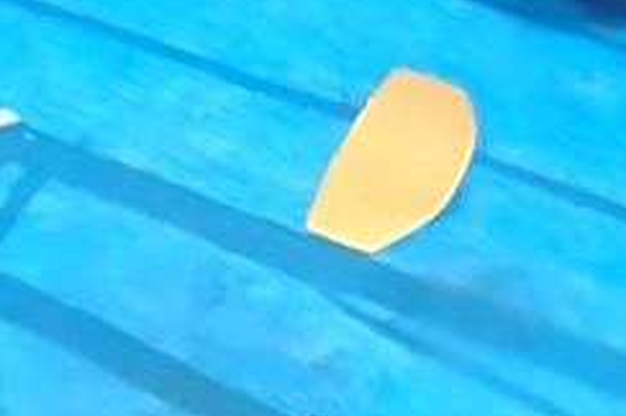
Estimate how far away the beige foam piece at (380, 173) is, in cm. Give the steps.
Edges: (439, 79), (353, 251)
Actual size ~ 5.7 cm
Size in the image = sqrt((439 - 353)**2 + (251 - 79)**2) = 192 px
Focal length ~ 1470 px
Depth = focal length * actual size / size in the image = 1470 * 5.7 / 192 = 43.6 cm
